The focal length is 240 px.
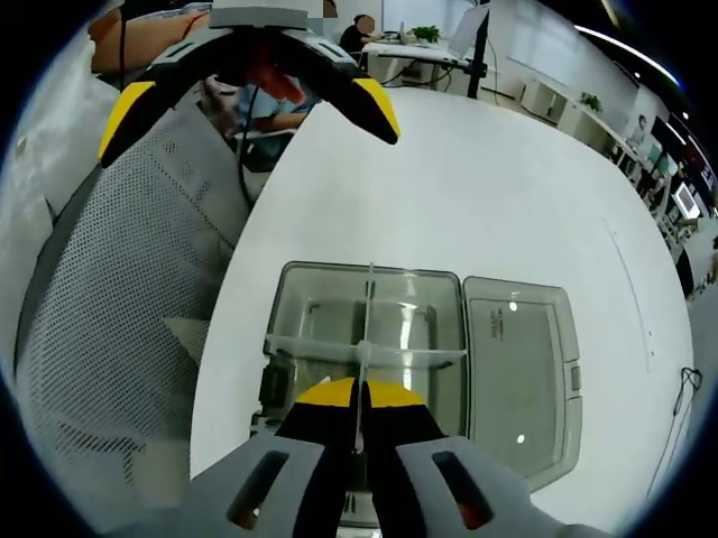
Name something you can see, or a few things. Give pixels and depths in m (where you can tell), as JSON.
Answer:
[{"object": "thin clear divider", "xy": [373, 325]}, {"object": "box", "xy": [281, 303], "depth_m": 0.141}]

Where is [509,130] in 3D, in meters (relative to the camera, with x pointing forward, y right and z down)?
(0.382, 0.338, -0.324)

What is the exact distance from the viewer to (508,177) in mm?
278

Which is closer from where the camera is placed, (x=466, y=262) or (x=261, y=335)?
(x=261, y=335)

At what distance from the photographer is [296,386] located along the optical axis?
0.496 feet

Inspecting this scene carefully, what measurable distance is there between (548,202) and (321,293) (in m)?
0.338

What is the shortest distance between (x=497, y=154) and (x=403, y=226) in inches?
10.24

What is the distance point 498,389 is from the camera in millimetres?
123

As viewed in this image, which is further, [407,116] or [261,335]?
[407,116]

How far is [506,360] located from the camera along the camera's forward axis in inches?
5.23

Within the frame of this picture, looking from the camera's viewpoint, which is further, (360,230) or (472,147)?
(472,147)

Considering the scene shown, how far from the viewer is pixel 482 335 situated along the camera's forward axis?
0.462 ft

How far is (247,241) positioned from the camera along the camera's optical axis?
0.723ft

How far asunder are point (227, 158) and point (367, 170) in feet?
0.560

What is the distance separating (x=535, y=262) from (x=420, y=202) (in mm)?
145

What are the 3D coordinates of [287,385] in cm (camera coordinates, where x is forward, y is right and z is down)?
(14.0, -4.8, 7.4)

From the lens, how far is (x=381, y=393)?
95mm

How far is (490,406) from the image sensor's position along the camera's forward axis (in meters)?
0.118
